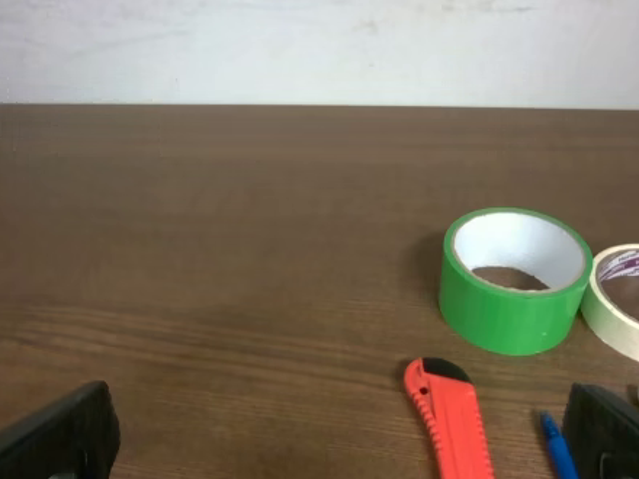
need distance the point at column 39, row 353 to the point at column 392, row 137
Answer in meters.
0.391m
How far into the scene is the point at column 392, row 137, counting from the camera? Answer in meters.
0.531m
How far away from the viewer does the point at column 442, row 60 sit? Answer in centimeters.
55.6cm
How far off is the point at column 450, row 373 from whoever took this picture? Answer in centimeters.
26.4cm
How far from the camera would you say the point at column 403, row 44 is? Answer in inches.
21.8in
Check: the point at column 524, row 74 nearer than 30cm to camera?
no
